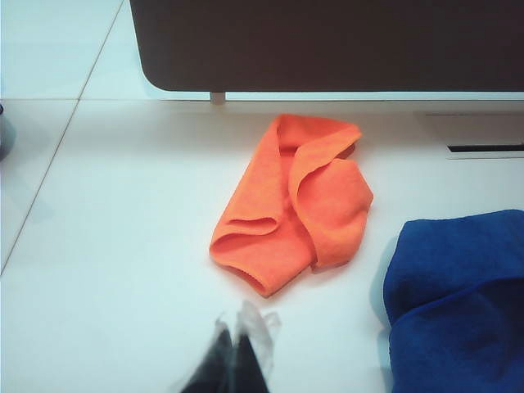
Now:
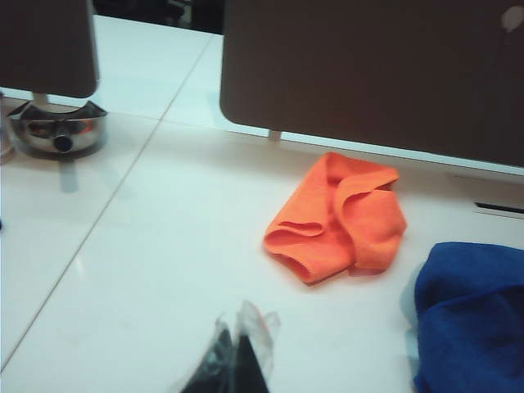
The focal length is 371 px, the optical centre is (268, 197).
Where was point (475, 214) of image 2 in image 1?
[449, 162]
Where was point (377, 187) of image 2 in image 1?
[336, 156]
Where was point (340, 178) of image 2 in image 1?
[295, 145]
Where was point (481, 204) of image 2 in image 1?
[455, 147]
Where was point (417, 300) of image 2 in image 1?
[387, 304]
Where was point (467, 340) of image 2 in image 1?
[444, 348]
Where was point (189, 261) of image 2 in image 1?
[124, 293]
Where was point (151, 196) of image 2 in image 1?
[73, 210]
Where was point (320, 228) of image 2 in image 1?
[274, 222]
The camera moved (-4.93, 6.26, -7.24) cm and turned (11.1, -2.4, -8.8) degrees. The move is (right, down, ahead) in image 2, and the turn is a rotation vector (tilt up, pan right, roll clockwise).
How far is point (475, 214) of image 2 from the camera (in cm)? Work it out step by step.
In image 1: (449, 162)
Lens distortion: small
With the camera's turn undone = (449, 162) rotated by (-11.1, 2.4, 8.8) degrees = (468, 264)
Disparity in y = 264 - 214 = 50 px
Pixels from centre = 264 - 197 = 67 px
Depth = (focal length * move down - pixels from centre * move ahead) / disparity = (371 * 6.26 - 67 * (-7.24)) / 50 = (2322.46 - (-485.08)) / 50 = 2807.54 / 50 = 56.2 cm
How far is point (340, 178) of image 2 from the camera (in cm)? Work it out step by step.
In image 1: (295, 145)
Lens distortion: small
With the camera's turn undone = (295, 145) rotated by (-11.1, 2.4, 8.8) degrees = (313, 223)
Disparity in y = 223 - 178 = 45 px
Pixels from centre = 223 - 197 = 26 px
Depth = (focal length * move down - pixels from centre * move ahead) / disparity = (371 * 6.26 - 26 * (-7.24)) / 45 = (2322.46 - (-188.24)) / 45 = 2510.7 / 45 = 55.8 cm
